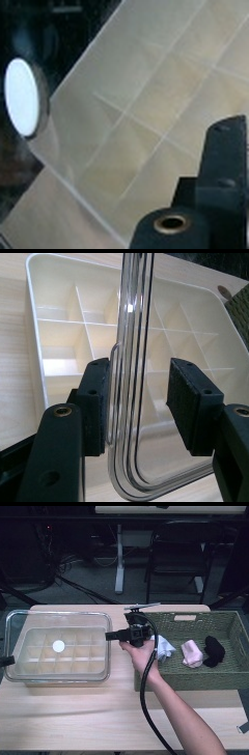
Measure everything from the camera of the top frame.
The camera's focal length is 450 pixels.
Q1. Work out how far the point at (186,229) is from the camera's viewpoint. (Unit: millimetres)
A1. Somewhere near 70 mm.

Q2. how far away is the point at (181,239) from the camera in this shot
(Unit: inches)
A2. The point at (181,239) sits about 2.7 in away.

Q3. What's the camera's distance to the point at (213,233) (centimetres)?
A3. Estimated at 7.5 cm.

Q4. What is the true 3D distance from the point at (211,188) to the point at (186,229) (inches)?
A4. Around 0.3 in, point to point.

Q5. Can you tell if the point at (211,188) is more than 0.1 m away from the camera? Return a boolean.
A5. false

